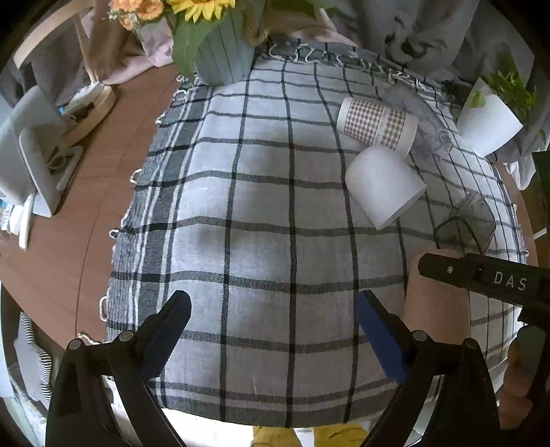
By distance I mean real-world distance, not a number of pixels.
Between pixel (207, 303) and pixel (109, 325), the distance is 12.3 centimeters.
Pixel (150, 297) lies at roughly 17.2 centimeters from the camera.
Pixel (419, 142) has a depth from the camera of 22.2 centimeters.
